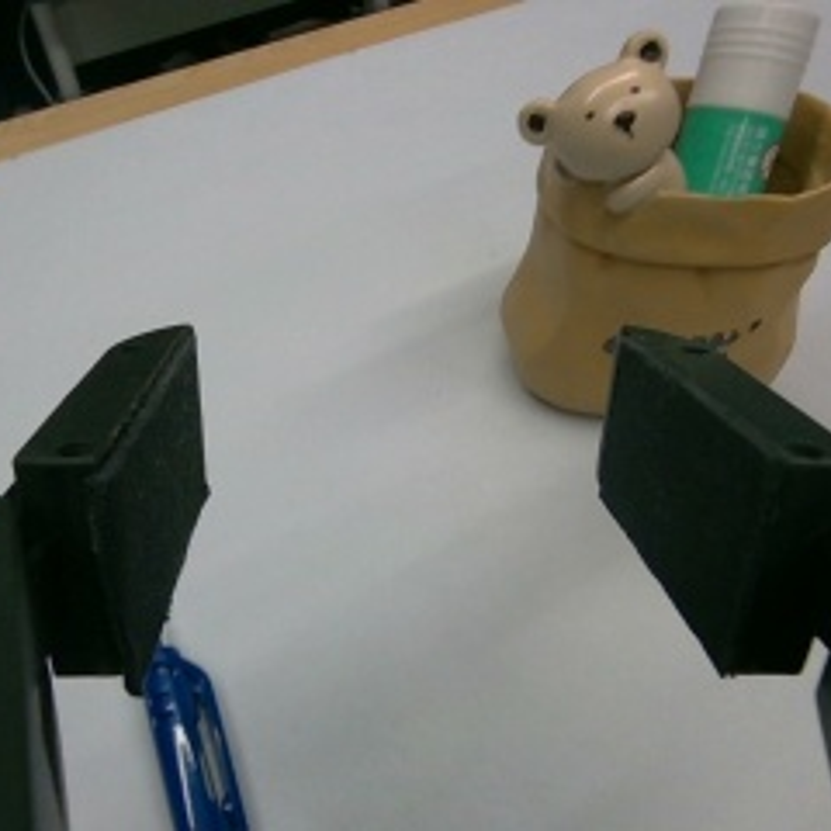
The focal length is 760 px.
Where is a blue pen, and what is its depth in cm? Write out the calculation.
Position in the image: (195, 742)
Edges: (155, 749), (222, 732)
Apparent size = √((222 − 155)² + (749 − 732)²) = 69 px
Actual size ≈ 1.5 cm
Distance from the camera = focal length × actual size / apparent size = 760 × 1.5 / 69 = 16.5 cm
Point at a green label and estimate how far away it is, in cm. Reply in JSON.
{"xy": [732, 154], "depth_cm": 19.4}
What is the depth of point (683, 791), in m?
0.159
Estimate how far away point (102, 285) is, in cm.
30.3
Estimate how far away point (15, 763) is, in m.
0.049
